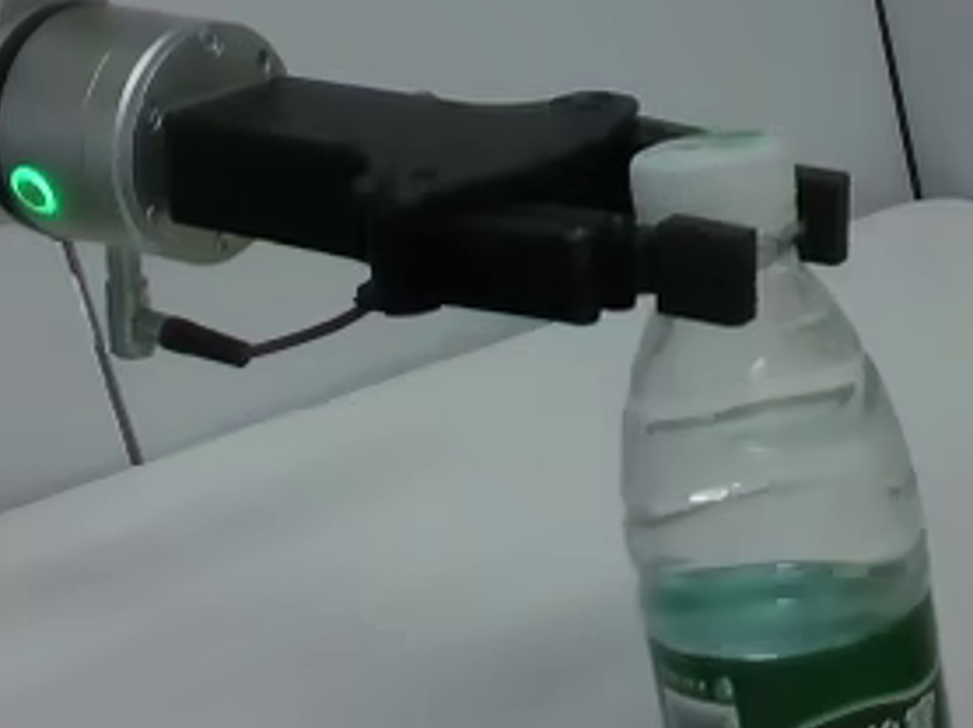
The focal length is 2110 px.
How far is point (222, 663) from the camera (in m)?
0.699
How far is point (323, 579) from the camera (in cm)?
74.8
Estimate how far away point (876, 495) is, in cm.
40.7
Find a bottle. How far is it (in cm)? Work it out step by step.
Position in the image: (775, 530)
Edge pixels: (644, 608), (925, 553)
Size in pixels = sqrt((925 - 644)^2 + (608 - 553)^2) = 286 px
Real size ≈ 5.6 cm
Distance = focal length * real size / size in pixels = 2110 * 5.6 / 286 = 41.3 cm
